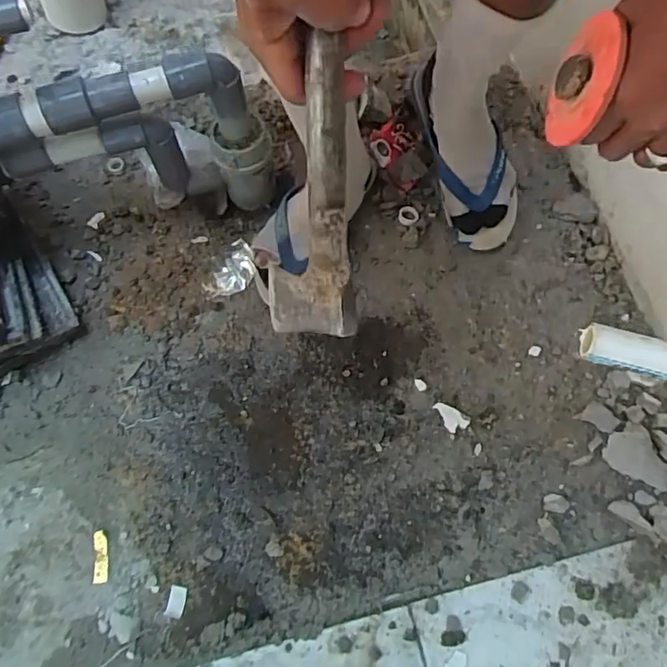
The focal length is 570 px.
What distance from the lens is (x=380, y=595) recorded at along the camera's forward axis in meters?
0.617

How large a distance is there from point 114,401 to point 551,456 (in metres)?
0.533

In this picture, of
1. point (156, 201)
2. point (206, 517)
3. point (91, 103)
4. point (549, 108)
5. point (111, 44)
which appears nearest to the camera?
point (549, 108)

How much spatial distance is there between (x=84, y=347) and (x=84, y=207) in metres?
0.203

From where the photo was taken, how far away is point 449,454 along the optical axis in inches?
26.46

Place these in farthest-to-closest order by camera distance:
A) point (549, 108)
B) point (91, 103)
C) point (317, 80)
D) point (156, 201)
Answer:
point (156, 201), point (91, 103), point (549, 108), point (317, 80)

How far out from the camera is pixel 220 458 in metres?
0.682

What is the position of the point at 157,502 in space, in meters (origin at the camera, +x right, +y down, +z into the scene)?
(-0.207, 0.199, 0.666)

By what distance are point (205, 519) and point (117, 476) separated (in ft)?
0.395

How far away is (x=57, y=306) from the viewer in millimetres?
720

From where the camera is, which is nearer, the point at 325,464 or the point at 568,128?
the point at 568,128

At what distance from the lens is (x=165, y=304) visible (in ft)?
2.449

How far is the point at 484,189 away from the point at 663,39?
41.0cm

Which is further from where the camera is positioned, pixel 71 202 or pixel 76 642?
pixel 71 202

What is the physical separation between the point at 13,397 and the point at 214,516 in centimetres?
29.8

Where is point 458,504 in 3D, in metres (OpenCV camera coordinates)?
(0.143, 0.197, 0.653)

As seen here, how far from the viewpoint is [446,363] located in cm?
71.0

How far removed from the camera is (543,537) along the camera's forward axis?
0.624 meters

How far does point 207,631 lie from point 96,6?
0.894m

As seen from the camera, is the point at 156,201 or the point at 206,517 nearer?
the point at 206,517

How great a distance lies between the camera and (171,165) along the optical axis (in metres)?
0.689

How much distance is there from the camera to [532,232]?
757 mm

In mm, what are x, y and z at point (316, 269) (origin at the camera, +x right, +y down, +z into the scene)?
(-11, -40, 349)
